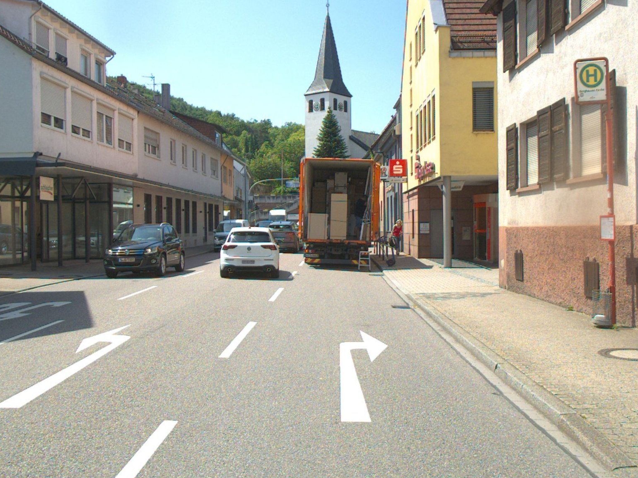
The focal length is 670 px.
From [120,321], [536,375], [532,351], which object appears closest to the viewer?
[536,375]

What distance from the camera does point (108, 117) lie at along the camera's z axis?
2853 centimetres

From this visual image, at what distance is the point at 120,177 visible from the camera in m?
26.9

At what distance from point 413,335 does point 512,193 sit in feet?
22.6

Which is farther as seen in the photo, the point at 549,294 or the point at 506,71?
the point at 506,71

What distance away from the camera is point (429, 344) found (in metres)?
9.17

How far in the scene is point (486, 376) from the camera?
716cm

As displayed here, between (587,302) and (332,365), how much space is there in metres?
5.82

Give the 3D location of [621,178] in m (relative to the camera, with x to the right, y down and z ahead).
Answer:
(4.54, -0.87, 10.24)

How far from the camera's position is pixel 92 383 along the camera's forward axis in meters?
6.60

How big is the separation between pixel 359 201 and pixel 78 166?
11057 millimetres

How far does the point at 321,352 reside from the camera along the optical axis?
27.8 feet

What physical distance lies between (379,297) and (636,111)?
703 cm

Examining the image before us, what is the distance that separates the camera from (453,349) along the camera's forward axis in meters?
8.89

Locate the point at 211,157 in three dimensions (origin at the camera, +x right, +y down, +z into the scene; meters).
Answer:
(-7.87, -5.67, 48.96)

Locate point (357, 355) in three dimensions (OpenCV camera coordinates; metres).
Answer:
(0.48, 1.37, 8.30)

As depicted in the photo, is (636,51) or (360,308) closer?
(636,51)

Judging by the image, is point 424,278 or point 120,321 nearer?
point 120,321

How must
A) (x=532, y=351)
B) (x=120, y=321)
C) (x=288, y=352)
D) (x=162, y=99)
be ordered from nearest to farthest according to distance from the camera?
(x=532, y=351)
(x=288, y=352)
(x=120, y=321)
(x=162, y=99)

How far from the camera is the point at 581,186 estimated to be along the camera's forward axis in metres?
11.7

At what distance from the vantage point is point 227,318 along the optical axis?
11286 mm

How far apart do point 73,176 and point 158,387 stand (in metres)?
20.2

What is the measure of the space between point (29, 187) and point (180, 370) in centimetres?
2076
